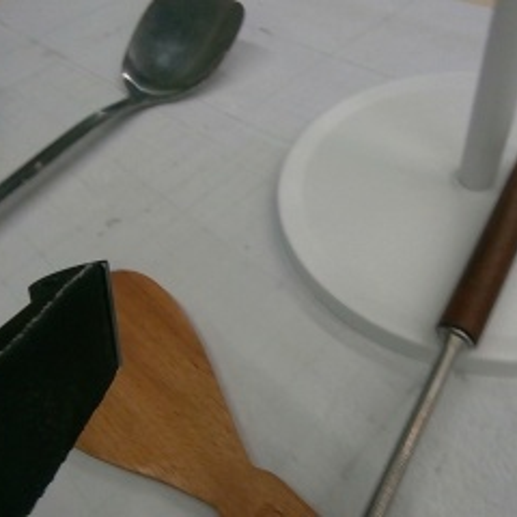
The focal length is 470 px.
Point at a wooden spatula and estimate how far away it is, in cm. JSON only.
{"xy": [160, 431], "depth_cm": 17.9}
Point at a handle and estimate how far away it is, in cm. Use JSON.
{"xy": [474, 296], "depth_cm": 17.8}
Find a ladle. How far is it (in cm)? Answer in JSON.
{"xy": [186, 33], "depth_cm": 34.2}
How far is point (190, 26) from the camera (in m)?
0.343
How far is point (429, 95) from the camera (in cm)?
29.3
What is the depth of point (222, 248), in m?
0.247
